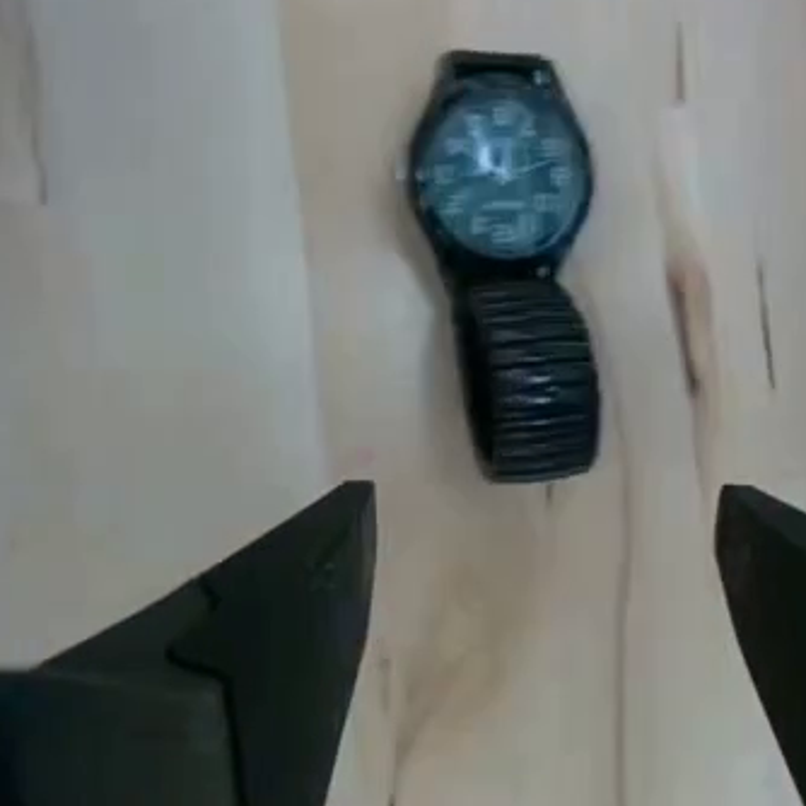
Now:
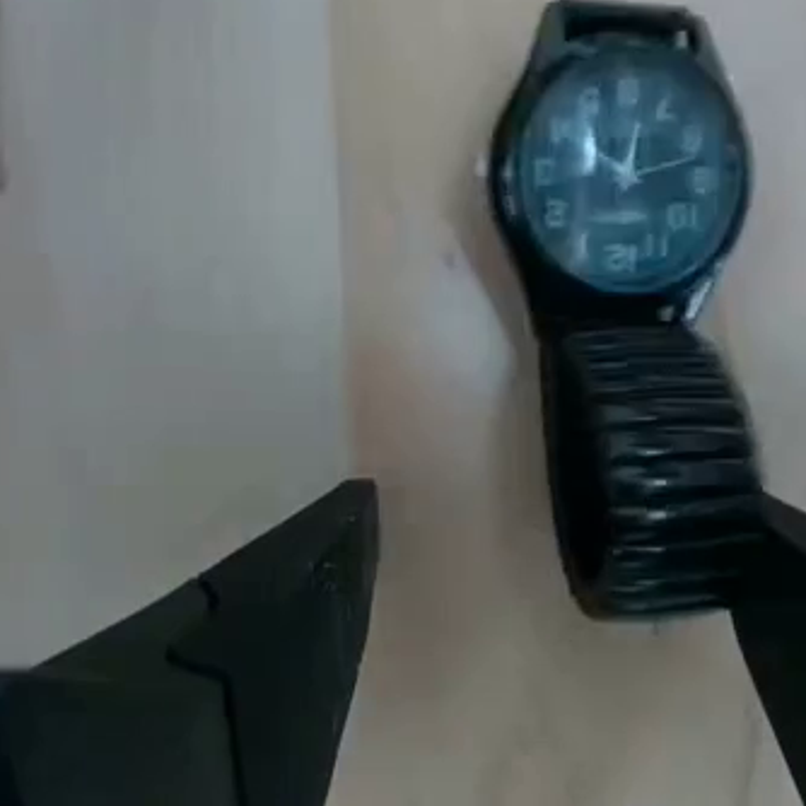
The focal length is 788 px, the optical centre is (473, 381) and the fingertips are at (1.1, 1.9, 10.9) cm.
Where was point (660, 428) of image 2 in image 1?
[537, 344]
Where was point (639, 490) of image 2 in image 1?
[523, 384]
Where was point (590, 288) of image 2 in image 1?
[482, 256]
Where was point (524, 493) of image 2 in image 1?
[444, 398]
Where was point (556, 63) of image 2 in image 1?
[450, 97]
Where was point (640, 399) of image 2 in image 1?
[522, 326]
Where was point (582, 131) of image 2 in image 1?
[470, 145]
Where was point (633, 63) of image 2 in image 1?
[503, 96]
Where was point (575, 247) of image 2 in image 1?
[470, 227]
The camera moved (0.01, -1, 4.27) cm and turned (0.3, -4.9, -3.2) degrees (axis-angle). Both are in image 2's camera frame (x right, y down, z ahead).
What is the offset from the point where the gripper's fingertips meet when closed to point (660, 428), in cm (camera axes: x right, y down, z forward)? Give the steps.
Same point in image 1: (537, 344)
Lens distortion: small
Corrected for the turn = (537, 344) rotated by (-0.3, 4.9, 3.2) degrees = (607, 353)
Disparity in y = 353 − 428 = -75 px
Pixels from centre = 353 − 381 = -28 px
Depth = (focal length × move down − pixels from centre × move ahead) / disparity = (788 × (-1) − (-28) × 4.27) / (-75) = (-788 − (-119.56)) / (-75) = -668.44 / (-75) = 8.9 cm
Right of the camera = (x − centre x) × depth / focal length = (660 − 473) × 8.9 / 788 = 2.1 cm
Down from the camera = (y − centre y) × depth / focal length = (428 − 381) × 8.9 / 788 = 0.5 cm
From the fingertips = (right, down, depth) − fingertips = (2.1, 0.5, 8.9) − (1.1, 1.9, 10.9) = (1.0, -1.4, -2.0) cm
If I closed now, would that point be between the fingertips? no
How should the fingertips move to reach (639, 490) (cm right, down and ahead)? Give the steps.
Same point in image 1: (523, 384)
Lens distortion: small
Corrected for the turn = (523, 384) rotated by (-0.3, 4.9, 3.2) degrees = (591, 393)
Disparity in y = 393 − 490 = -97 px
Pixels from centre = 393 − 381 = 12 px
Depth = (focal length × move down − pixels from centre × move ahead) / disparity = (788 × (-1) − 12 × 4.27) / (-97) = (-788 − 51.24) / (-97) = -839.24 / (-97) = 8.7 cm
Right of the camera = (x − centre x) × depth / focal length = (639 − 473) × 8.7 / 788 = 1.8 cm
Down from the camera = (y − centre y) × depth / focal length = (490 − 381) × 8.7 / 788 = 1.2 cm
From the fingertips = (right, down, depth) − fingertips = (1.8, 1.2, 8.7) − (1.1, 1.9, 10.9) = (0.7, -0.7, -2.2) cm
If I closed now, would that point be between the fingertips? maybe
